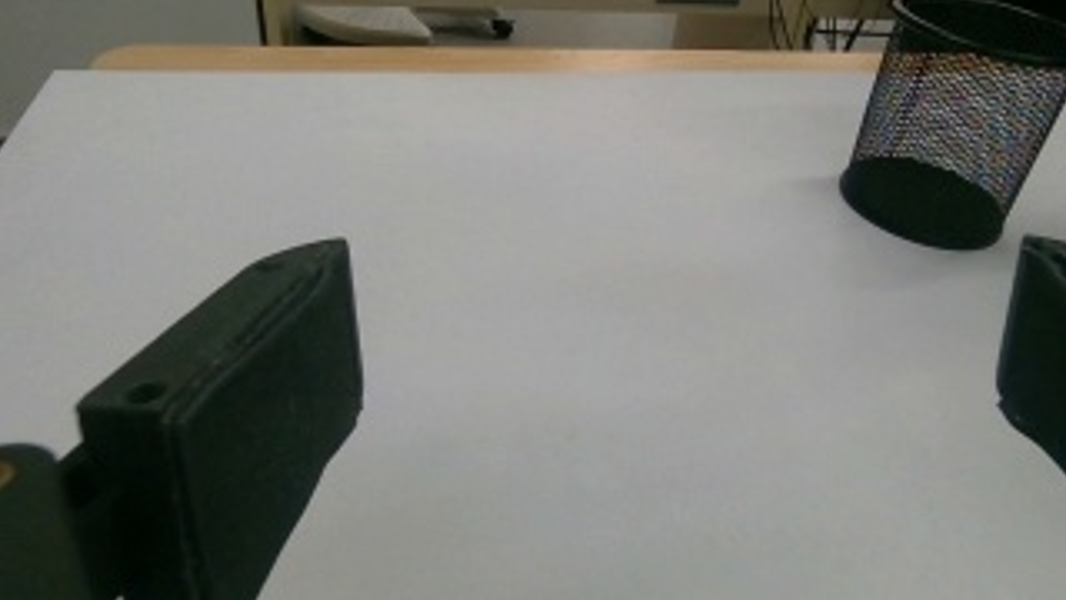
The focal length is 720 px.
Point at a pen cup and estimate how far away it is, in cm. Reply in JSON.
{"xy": [984, 65], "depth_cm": 29.9}
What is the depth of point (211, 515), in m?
0.062
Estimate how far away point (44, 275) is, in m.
0.245
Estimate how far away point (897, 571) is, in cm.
19.5
